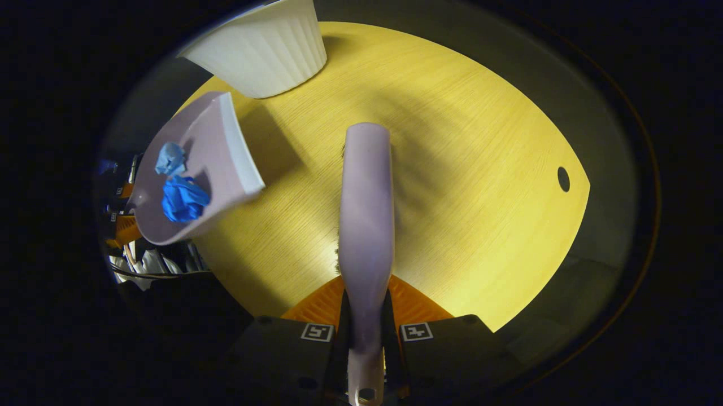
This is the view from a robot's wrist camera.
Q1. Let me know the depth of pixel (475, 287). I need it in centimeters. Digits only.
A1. 19.0

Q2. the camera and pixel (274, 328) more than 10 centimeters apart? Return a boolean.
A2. false

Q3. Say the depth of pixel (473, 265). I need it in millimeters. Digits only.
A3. 184

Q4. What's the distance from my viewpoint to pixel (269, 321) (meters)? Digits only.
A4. 0.063

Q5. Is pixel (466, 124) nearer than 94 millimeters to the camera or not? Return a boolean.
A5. false

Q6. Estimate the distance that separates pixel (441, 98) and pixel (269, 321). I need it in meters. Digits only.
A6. 0.259

